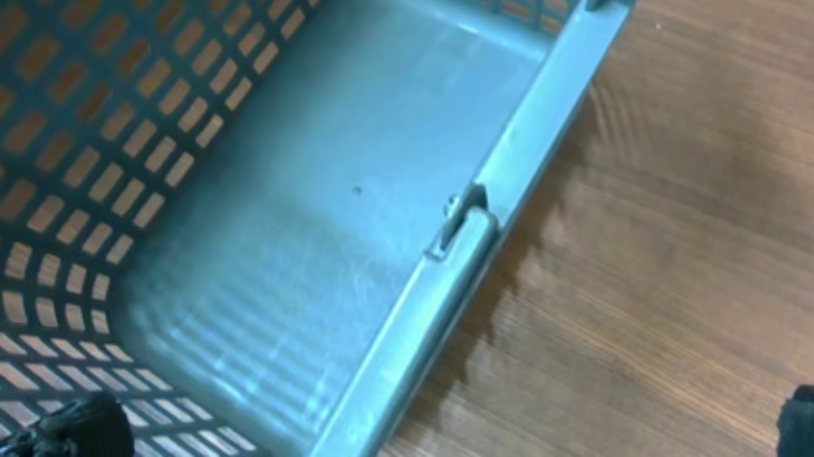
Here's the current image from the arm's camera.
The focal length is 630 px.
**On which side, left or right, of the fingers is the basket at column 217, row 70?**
Left.

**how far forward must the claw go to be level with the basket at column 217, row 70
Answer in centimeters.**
Around 37.4 cm.

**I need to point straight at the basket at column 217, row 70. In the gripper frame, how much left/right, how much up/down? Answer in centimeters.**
Left 17.3 cm, down 3.8 cm.

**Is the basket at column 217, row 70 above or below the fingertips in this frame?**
Above.

